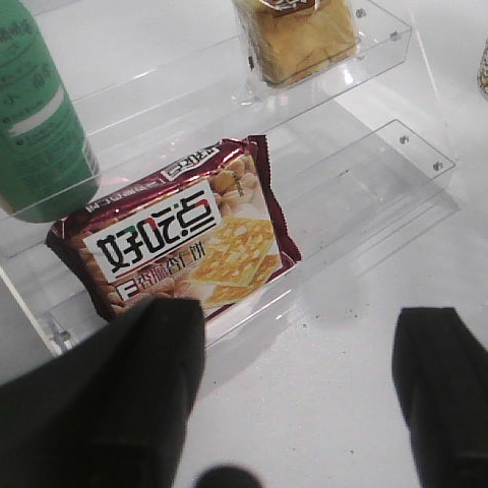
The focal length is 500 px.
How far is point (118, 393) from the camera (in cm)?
8.4
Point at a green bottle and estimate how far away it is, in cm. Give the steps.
Location: (38, 167)
Edges: (38, 26), (38, 221)
Size in the image = 221 - 26 = 195 px
Real size ~ 11.0 cm
Distance = focal length * real size / size in the image = 500 * 11.0 / 195 = 28.2 cm
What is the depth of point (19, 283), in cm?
40.7
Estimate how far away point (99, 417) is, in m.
0.079
